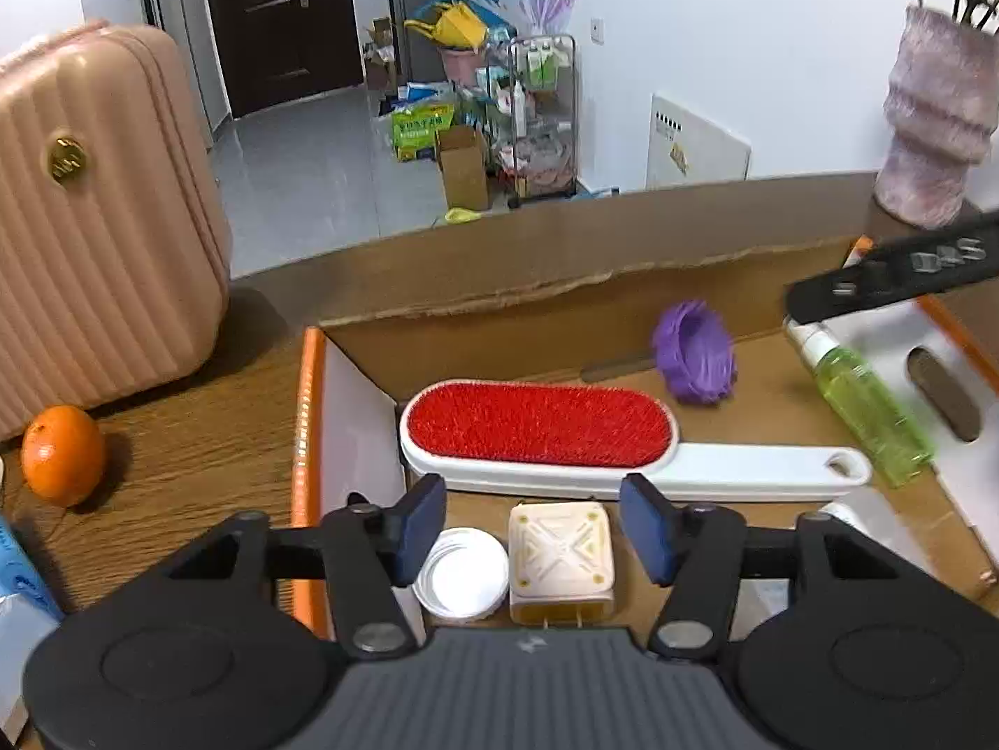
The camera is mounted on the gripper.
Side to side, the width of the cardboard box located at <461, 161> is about 168 mm.
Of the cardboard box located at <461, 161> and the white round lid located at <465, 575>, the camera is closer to the white round lid.
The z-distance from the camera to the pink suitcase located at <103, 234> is 209 mm.
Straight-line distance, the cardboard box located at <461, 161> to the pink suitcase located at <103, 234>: 1820 mm.
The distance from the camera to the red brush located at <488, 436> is 233 mm.
